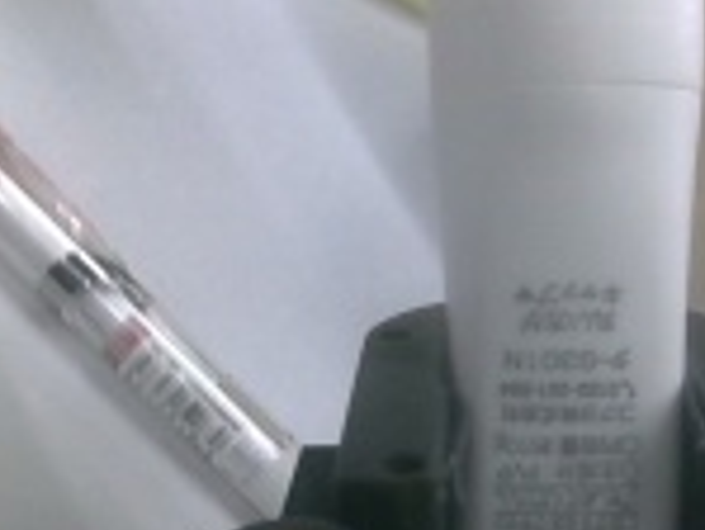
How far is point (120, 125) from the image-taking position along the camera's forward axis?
0.191 metres

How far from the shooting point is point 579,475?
82 millimetres

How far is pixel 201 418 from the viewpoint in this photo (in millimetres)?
154

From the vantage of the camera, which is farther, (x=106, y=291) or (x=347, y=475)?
(x=106, y=291)

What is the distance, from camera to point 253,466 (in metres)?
0.154

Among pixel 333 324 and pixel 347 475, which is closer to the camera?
pixel 347 475

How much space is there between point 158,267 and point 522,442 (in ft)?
0.344

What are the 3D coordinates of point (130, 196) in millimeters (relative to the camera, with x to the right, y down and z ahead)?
(-37, -11, 182)

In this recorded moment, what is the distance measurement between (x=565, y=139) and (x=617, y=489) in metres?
0.029

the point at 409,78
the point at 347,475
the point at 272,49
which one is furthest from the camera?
the point at 409,78

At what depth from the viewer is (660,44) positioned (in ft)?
0.272

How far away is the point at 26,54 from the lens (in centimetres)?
18.9

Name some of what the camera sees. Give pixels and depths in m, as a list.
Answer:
- white tube (570, 238): 0.083 m

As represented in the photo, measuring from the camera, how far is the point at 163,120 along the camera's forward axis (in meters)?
0.197

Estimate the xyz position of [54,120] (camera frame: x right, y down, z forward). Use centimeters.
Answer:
(-5.0, -2.4, 18.4)

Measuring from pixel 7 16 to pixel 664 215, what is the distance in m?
0.144

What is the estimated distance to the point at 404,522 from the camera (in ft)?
0.245

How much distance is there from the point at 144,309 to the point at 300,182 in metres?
0.059
